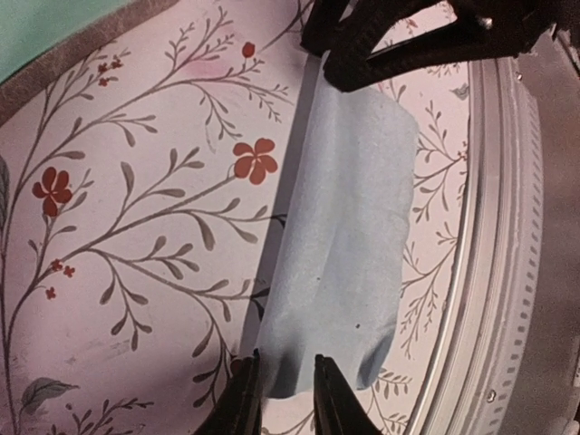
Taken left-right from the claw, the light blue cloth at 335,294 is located 1.8 cm right.
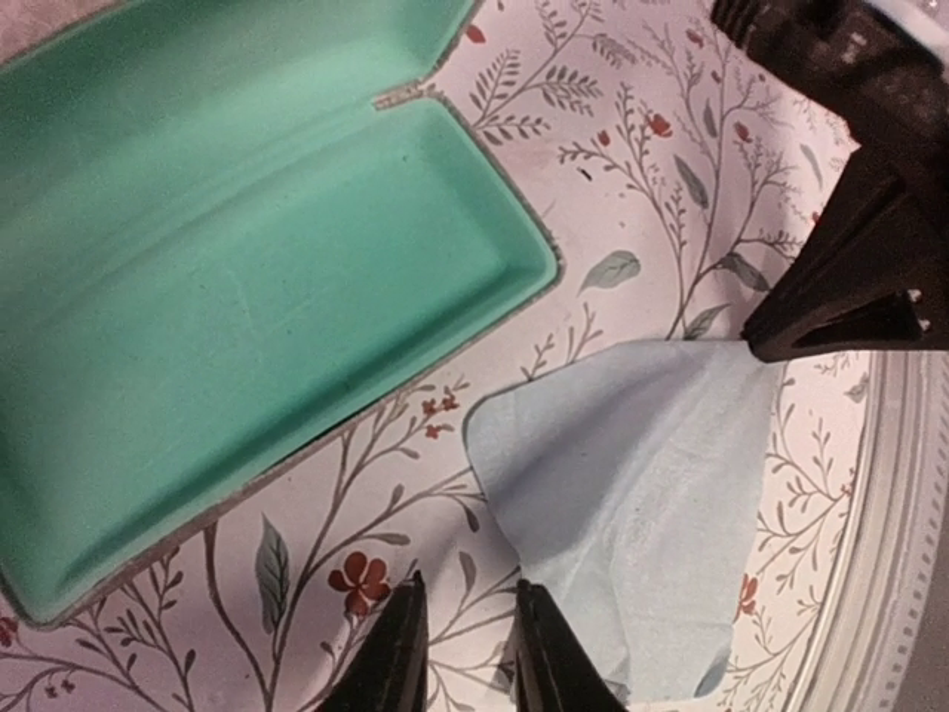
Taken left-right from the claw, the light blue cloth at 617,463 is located 4.1 cm right.
